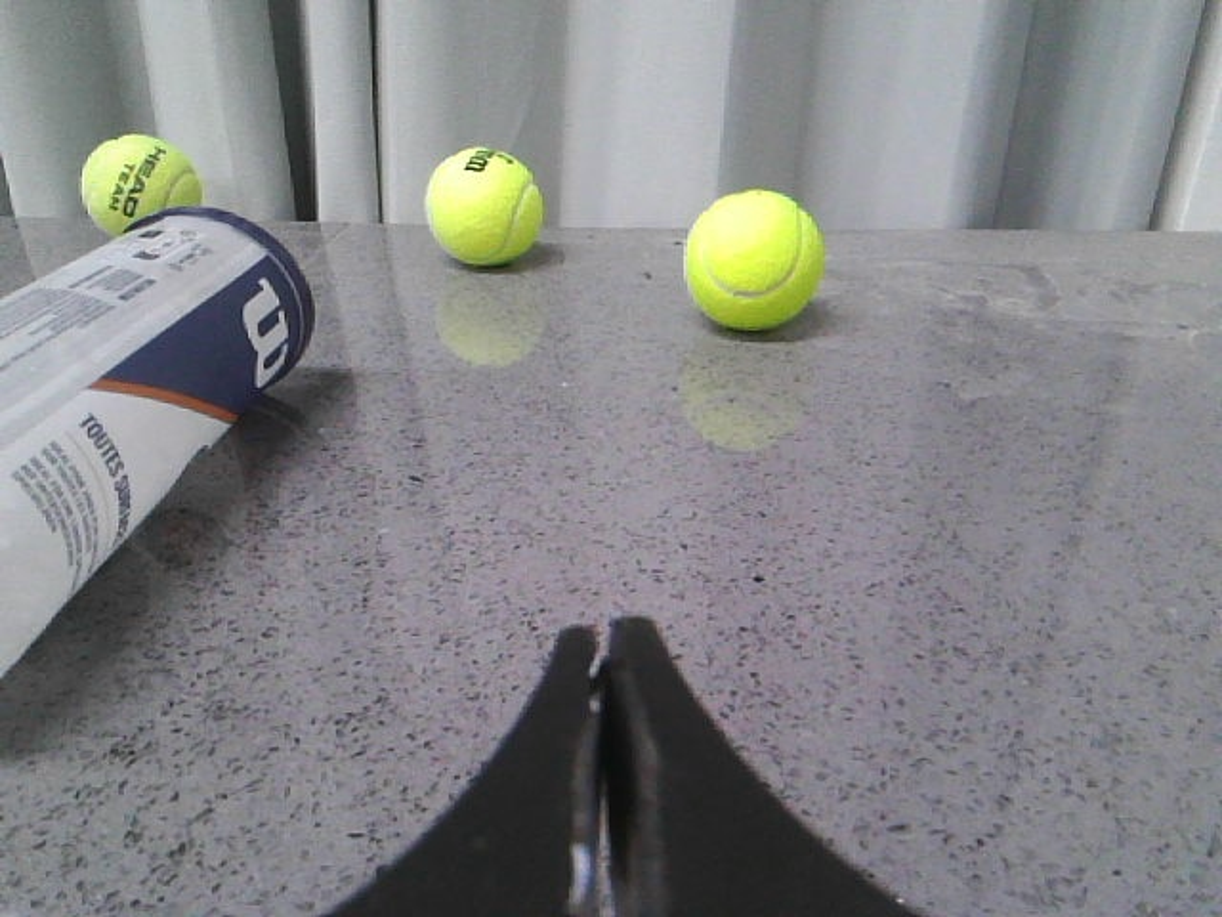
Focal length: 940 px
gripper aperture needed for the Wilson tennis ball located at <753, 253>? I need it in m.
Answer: 0.066 m
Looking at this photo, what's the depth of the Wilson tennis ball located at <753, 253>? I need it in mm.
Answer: 433 mm
